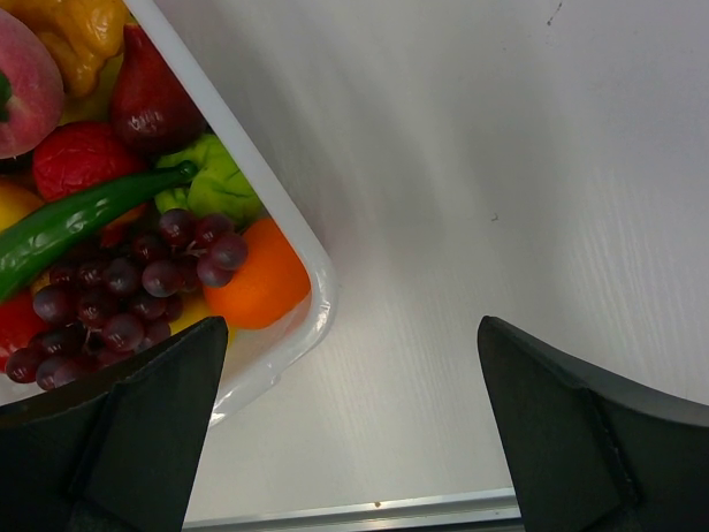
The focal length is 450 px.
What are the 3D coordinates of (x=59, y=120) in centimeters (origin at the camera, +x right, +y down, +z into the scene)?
(-16.7, -8.2, 25.2)

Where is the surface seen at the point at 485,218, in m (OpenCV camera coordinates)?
(0.085, -0.031, 0.295)

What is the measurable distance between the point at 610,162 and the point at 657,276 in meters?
0.075

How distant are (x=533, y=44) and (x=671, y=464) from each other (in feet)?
0.908

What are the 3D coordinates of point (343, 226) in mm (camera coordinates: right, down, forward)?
(-8, -28, 322)

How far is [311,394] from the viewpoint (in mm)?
348

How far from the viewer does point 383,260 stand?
1.041 feet

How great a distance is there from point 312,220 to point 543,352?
238 mm

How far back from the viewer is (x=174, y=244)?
250 mm

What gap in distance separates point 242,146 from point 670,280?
0.855ft

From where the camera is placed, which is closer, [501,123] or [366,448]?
[501,123]

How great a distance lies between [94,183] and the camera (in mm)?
252

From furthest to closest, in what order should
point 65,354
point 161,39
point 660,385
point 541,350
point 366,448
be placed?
point 366,448 > point 660,385 > point 65,354 > point 161,39 > point 541,350

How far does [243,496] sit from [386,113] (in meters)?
0.331

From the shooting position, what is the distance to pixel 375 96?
0.994ft

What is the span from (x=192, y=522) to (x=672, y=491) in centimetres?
43.9

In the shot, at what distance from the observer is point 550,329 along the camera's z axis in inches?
11.54

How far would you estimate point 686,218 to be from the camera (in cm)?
26.4

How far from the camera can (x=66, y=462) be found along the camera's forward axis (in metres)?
0.069

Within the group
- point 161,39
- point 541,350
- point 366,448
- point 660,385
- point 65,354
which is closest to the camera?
point 541,350

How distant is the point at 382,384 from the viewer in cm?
33.1

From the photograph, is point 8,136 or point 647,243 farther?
point 647,243

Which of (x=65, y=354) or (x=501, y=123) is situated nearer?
(x=65, y=354)
